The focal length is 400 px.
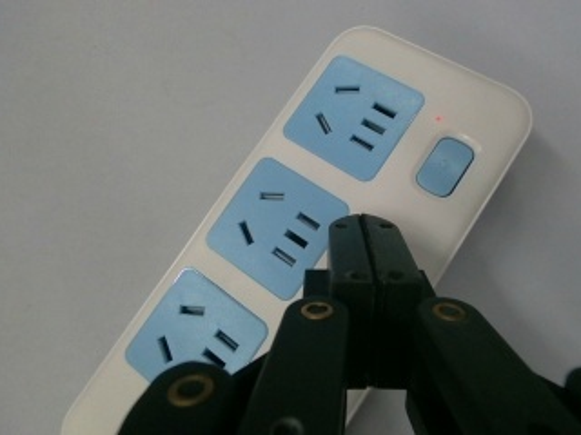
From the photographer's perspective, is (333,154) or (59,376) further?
(59,376)

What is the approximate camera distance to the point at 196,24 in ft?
0.606

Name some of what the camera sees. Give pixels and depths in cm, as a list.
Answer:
- strip (353, 198): 11.6 cm
- blue switch (443, 164): 11.2 cm

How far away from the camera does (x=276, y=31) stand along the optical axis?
17.2cm

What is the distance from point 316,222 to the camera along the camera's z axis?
11.7 cm

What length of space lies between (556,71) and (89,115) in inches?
7.75

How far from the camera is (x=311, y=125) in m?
0.125

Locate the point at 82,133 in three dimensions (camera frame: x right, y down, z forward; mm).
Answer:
(-94, -39, 186)

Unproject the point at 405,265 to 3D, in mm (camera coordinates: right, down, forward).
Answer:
(22, 9, 75)

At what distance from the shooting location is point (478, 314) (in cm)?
6.5

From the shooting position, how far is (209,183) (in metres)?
0.163

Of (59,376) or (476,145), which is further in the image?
(59,376)

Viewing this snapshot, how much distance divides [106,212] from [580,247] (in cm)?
18.1

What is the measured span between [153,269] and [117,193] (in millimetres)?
39

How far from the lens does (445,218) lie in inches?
4.28

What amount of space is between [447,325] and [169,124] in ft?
0.488

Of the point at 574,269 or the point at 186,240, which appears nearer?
the point at 574,269

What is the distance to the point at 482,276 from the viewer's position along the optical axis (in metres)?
0.130
